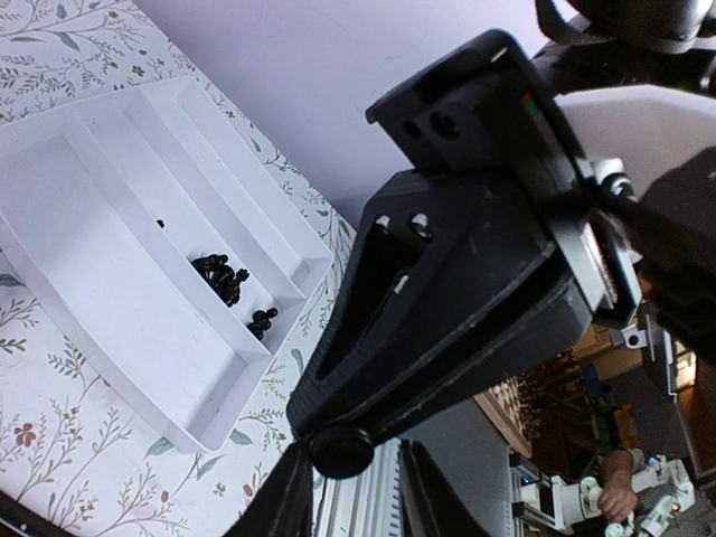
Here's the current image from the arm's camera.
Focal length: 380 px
The move that takes the tool tip to the floral cloth near column 83, row 461, in its own frame, is 16.5 cm to the left, 9.4 cm down and 3.9 cm forward.
The gripper's remaining advance to be level with the white tray near column 103, row 167 is 19.2 cm.
For the arm to point straight at the white tray near column 103, row 167, its up/down shift in the gripper's own frame is 4.9 cm up.
To grasp the white tray near column 103, row 167, the jaws have to slide left.
